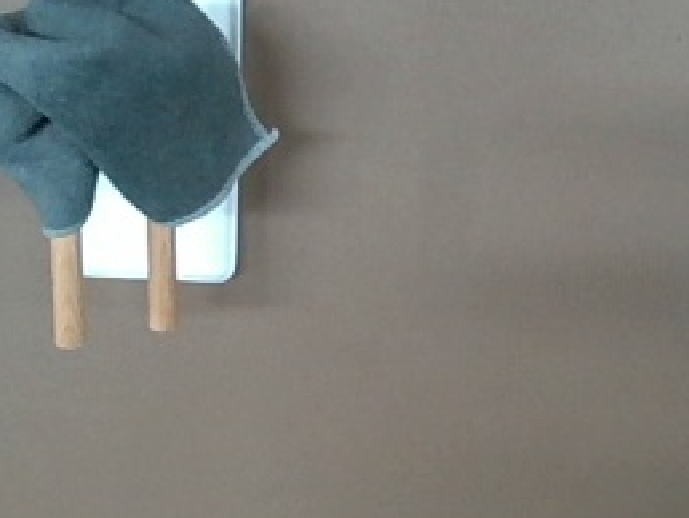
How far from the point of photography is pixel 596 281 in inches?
24.24

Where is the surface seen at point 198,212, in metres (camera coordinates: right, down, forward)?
(-0.071, -0.023, 0.512)

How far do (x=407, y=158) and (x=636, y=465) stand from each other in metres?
0.241

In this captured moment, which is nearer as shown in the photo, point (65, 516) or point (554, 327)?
point (554, 327)

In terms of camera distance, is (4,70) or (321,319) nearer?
(4,70)

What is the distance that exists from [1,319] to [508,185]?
1.033 feet

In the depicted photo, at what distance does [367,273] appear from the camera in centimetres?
62.0

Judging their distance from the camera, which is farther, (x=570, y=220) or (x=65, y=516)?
(x=65, y=516)

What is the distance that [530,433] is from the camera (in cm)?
64.2

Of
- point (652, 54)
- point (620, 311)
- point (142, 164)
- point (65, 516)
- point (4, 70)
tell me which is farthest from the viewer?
point (65, 516)

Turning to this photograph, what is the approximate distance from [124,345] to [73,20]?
251mm

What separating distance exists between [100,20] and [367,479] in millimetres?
342

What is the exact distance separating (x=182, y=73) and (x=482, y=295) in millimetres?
243

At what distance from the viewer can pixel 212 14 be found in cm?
57.7

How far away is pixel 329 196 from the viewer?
1.997ft

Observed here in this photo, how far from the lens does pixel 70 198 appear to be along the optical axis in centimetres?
47.4

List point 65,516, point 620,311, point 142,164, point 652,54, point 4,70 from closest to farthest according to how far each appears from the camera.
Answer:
point 4,70, point 142,164, point 652,54, point 620,311, point 65,516

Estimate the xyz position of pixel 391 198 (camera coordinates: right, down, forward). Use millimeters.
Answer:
(28, -36, 607)

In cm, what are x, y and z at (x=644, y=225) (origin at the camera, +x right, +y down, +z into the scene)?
(17.8, -2.0, 60.6)

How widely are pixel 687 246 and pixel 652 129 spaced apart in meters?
0.074

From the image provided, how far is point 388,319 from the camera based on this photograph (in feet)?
2.055

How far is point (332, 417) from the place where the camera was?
644 mm

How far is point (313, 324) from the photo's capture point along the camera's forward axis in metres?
0.629
